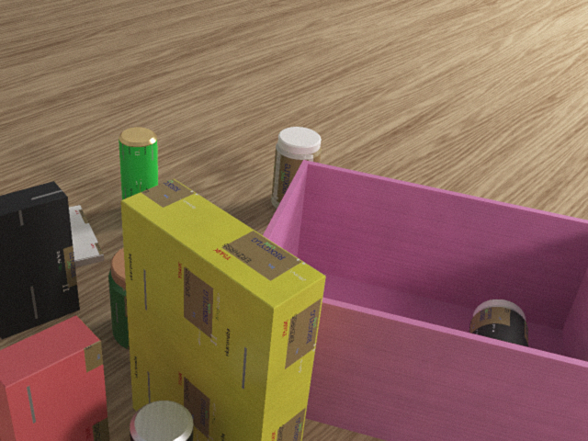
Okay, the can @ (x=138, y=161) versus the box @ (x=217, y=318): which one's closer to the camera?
the box

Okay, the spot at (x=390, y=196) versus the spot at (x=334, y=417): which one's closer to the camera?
the spot at (x=334, y=417)

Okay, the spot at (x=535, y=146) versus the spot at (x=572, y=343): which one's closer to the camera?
the spot at (x=572, y=343)

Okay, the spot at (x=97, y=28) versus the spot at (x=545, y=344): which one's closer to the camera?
the spot at (x=545, y=344)

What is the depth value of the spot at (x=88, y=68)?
59.0 inches

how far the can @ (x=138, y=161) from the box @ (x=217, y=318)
18.5 inches

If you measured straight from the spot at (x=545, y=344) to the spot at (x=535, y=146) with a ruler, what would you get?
22.4 inches

